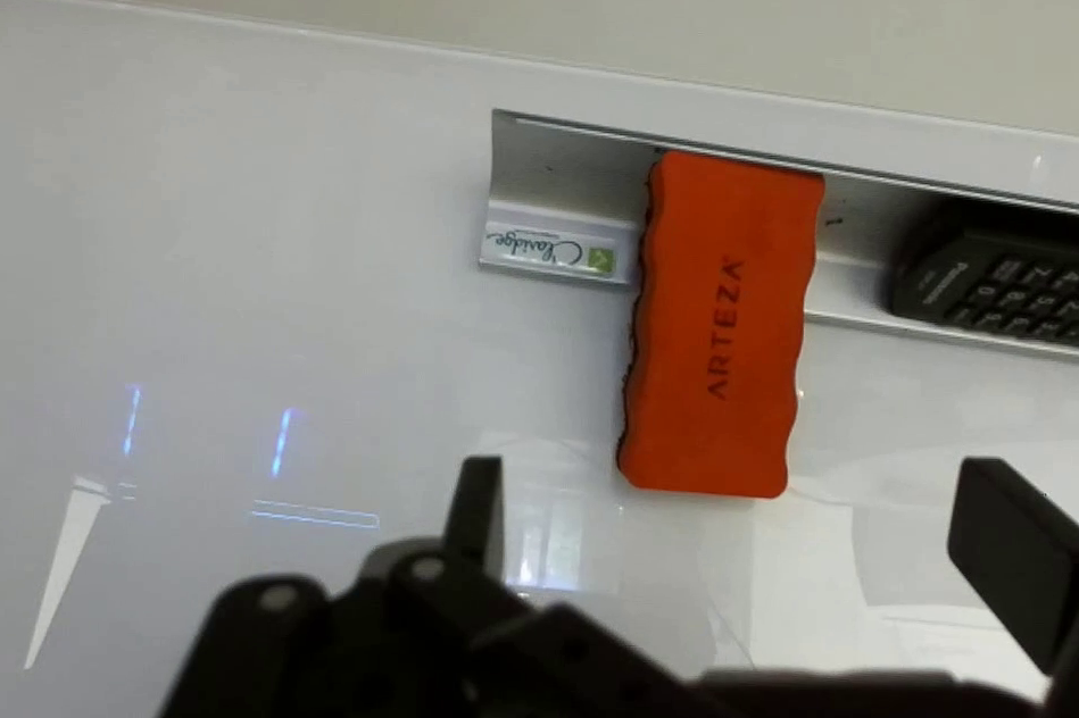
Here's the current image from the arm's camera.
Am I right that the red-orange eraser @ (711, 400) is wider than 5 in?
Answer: No.
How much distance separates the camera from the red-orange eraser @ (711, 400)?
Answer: 27.7 cm.
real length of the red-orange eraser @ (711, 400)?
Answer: 11.0 cm.
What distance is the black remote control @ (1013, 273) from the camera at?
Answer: 29.2 cm.
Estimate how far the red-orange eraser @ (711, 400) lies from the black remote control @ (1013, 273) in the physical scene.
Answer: 11.8 cm.
